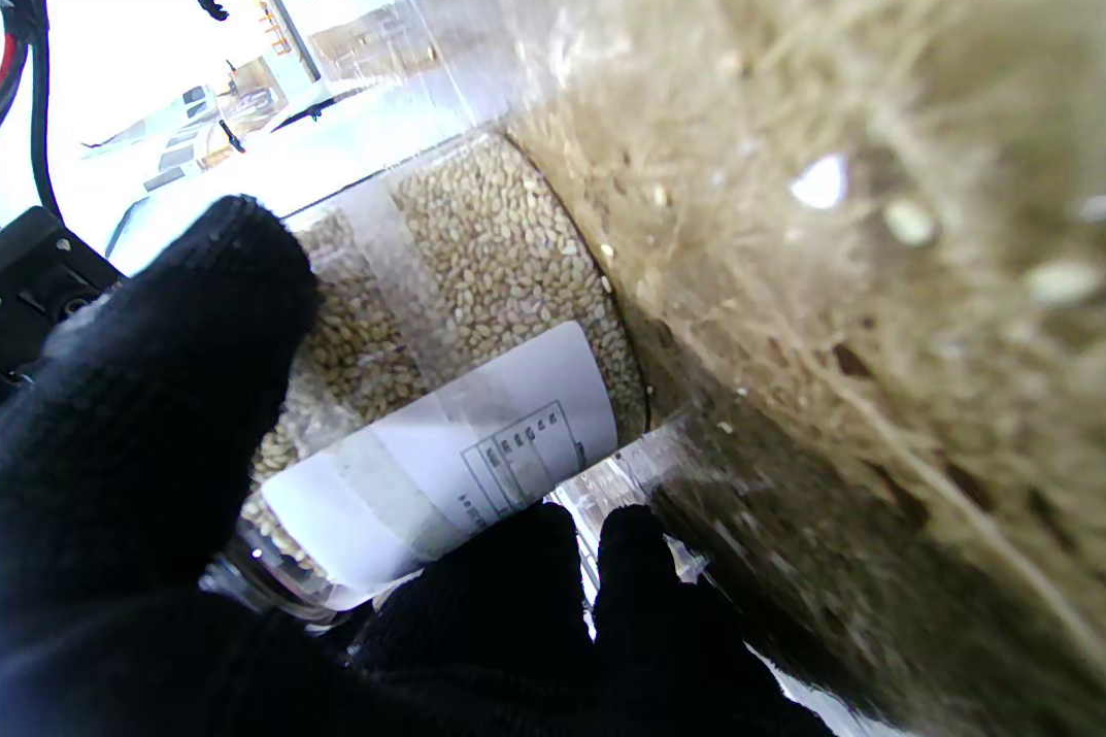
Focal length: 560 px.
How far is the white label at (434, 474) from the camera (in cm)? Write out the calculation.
Real size ~ 6.0 cm
Edges: (302, 546), (602, 383)
Apparent size = sqrt((602 - 302)**2 + (546 - 383)**2) = 341 px
Depth = focal length * real size / apparent size = 560 * 6.0 / 341 = 9.9 cm
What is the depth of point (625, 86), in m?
0.066
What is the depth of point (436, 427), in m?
0.094
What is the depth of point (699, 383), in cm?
8.8
